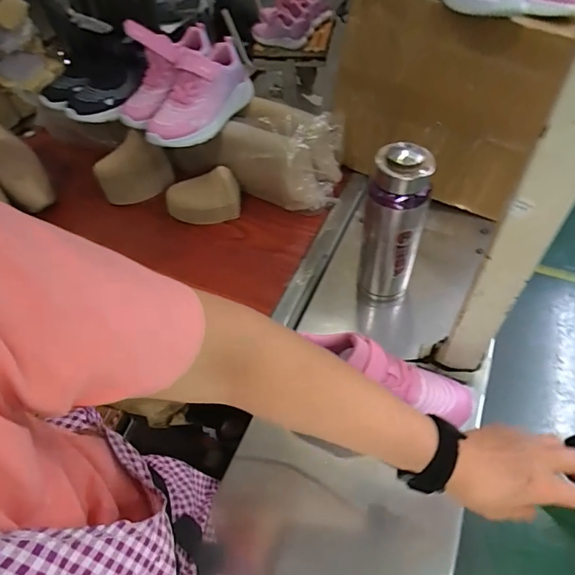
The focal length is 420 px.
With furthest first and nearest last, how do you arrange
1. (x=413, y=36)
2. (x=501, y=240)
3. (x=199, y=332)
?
(x=413, y=36) → (x=501, y=240) → (x=199, y=332)

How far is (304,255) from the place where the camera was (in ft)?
2.229

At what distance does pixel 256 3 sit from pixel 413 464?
2.023m

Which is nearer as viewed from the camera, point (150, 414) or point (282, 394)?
point (282, 394)

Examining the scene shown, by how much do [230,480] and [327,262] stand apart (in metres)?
0.360

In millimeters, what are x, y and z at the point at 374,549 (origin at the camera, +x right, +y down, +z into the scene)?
(96, 289, 462)

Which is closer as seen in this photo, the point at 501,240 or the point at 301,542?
the point at 501,240

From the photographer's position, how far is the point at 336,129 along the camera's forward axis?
0.713m

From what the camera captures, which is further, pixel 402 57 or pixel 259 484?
pixel 402 57

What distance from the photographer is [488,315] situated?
1.448 feet

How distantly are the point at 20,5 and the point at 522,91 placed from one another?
160.2 cm

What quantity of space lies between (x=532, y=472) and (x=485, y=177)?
49.7 centimetres

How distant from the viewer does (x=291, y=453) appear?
518 millimetres

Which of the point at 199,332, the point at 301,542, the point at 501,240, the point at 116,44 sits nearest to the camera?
the point at 199,332

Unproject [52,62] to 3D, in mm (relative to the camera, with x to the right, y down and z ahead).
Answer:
(-945, -907, 1689)

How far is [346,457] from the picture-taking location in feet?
1.681

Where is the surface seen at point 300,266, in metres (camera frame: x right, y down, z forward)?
(0.021, -0.033, 0.667)

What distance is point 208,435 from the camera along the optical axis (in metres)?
1.152

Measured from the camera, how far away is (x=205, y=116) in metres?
0.685

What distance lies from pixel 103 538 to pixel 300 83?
2.033m

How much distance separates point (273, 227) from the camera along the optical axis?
73.8cm

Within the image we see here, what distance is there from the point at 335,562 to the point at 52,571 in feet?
1.148

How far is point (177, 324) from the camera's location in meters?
0.251
